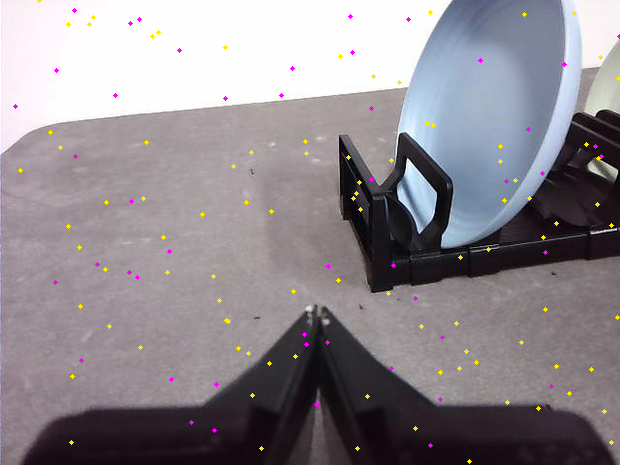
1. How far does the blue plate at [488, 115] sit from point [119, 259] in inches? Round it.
Just about 12in.
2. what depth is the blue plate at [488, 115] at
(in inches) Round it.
Approximately 13in.
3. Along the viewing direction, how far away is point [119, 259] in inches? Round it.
Point [119, 259] sits about 15in away.
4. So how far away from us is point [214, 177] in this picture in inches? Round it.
About 20in.
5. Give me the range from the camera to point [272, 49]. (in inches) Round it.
Point [272, 49] sits about 28in away.
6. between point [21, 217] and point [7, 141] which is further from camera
Probably point [7, 141].
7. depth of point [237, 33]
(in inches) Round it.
The depth is 27in.
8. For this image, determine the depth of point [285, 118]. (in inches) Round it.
26in, roughly.
